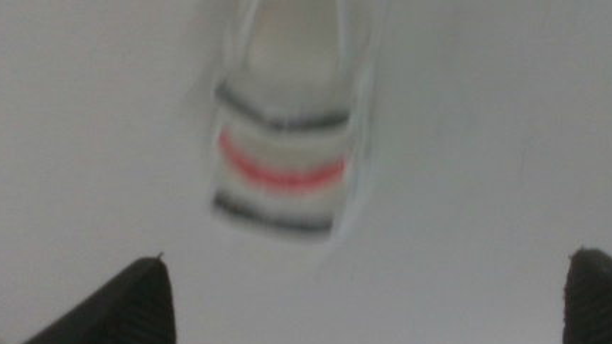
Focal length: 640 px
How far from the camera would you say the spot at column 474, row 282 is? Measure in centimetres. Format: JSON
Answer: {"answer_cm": 23}
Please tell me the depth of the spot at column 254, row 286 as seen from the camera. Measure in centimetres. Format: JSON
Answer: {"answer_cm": 25}
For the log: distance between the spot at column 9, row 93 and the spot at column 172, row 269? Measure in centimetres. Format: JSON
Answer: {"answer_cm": 9}
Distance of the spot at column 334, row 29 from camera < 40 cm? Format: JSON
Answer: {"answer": true}
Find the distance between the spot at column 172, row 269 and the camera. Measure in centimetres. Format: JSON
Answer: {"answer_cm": 25}
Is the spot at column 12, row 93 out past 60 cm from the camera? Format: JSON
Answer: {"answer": false}
